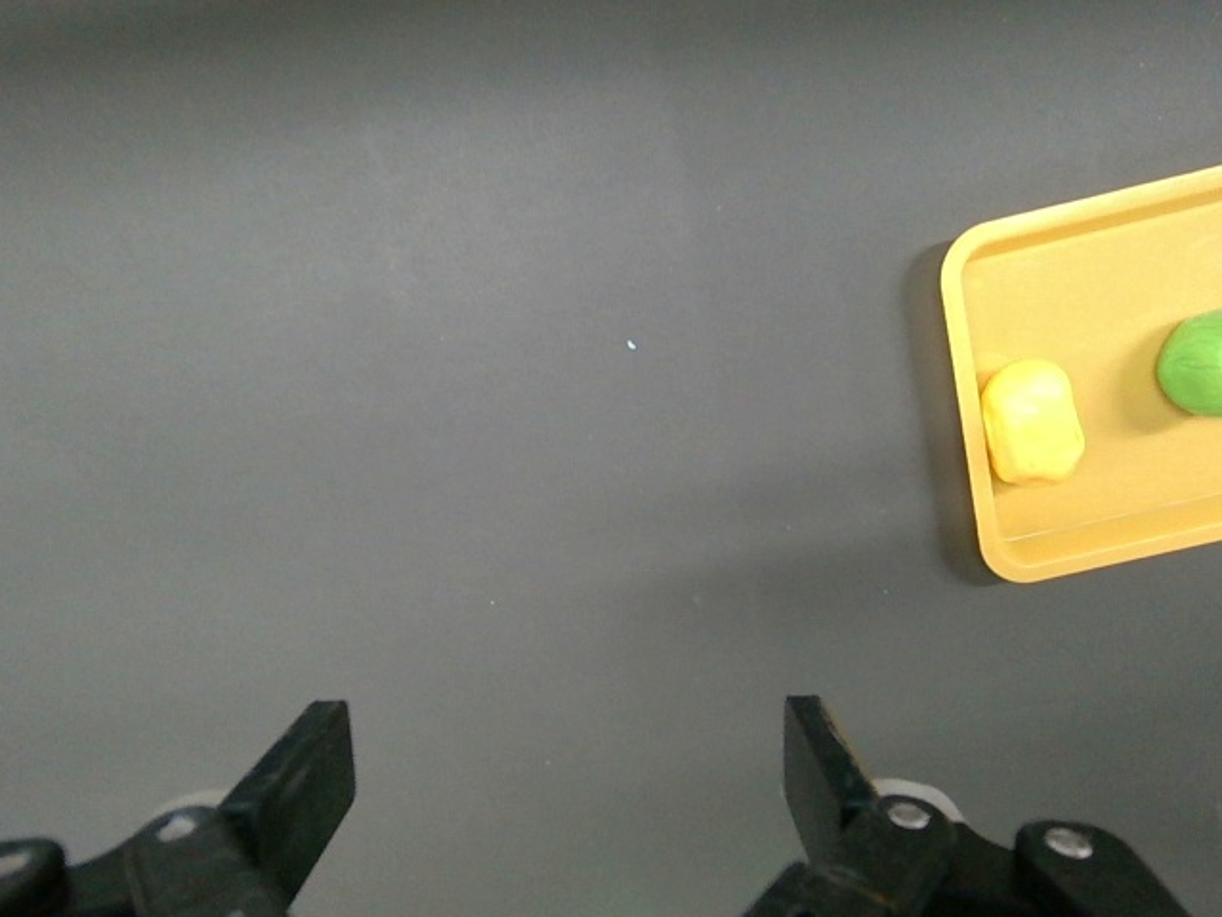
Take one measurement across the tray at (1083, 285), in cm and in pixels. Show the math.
True size: about 26.0 cm
Opposite edges: (1077, 201), (1130, 559)
Size in pixels = sqrt((1130 - 1077)^2 + (559 - 201)^2) = 362 px
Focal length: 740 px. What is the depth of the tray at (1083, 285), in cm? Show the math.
Depth = focal length * true size / size in pixels = 740 * 26.0 / 362 = 53.1 cm
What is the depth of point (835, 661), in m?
0.580
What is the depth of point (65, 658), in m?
0.579
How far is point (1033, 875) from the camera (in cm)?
9.3
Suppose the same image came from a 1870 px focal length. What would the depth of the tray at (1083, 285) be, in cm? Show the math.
Depth = focal length * true size / size in pixels = 1870 * 26.0 / 362 = 134.3 cm
